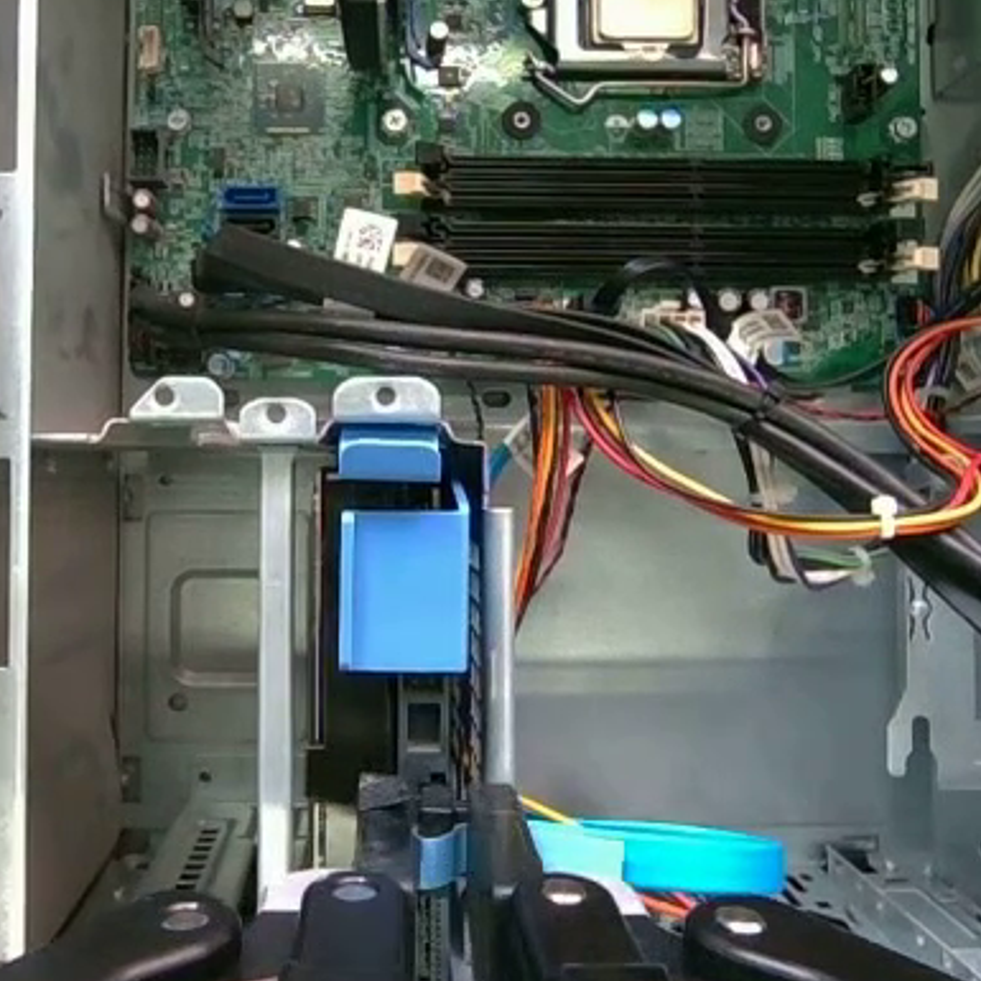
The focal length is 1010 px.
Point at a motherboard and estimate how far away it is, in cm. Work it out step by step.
Location: (485, 49)
Opposite edges: (133, 90), (921, 90)
Apparent span = 921 − 133 = 788 px
True span ≈ 24.4 cm
Distance = focal length × true span ÷ apparent span = 1010 × 24.4 ÷ 788 = 31.3 cm
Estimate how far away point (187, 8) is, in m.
0.31
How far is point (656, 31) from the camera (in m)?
0.31
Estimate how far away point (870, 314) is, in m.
0.31
